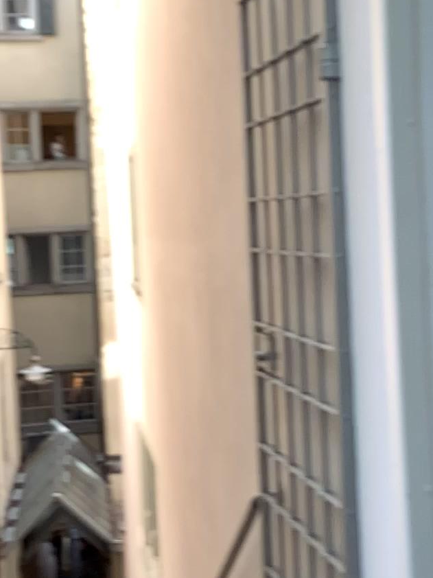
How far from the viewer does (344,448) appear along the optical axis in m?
2.53

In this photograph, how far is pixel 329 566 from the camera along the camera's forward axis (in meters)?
2.73

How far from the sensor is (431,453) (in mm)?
2131

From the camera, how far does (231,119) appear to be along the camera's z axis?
13.1ft

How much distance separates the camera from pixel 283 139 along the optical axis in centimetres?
297

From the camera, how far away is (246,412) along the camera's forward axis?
14.1ft

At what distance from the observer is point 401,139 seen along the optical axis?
2075 millimetres

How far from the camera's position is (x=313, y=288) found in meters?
2.70
